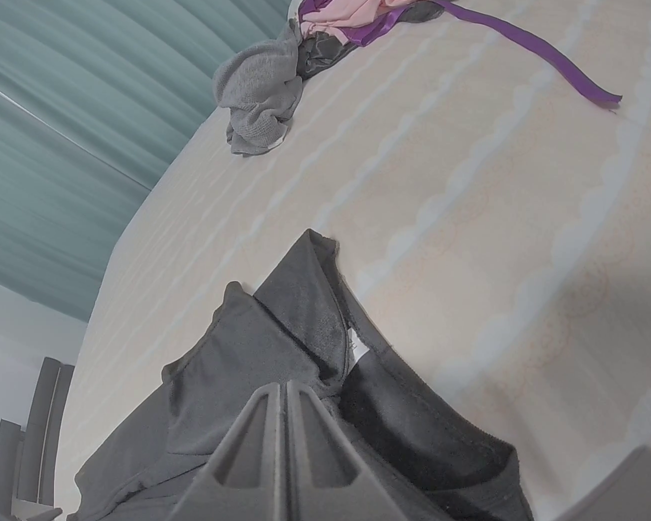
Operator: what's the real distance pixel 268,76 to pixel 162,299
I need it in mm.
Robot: approx. 387 millimeters
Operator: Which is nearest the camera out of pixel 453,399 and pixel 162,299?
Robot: pixel 453,399
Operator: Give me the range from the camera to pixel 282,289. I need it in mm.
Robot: approx. 179 millimeters
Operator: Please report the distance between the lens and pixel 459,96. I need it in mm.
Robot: approx. 180 millimeters
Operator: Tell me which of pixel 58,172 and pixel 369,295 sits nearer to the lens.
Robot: pixel 369,295
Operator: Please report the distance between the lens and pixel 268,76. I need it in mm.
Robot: approx. 339 millimeters
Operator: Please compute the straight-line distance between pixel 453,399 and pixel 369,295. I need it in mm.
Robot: approx. 74 millimeters
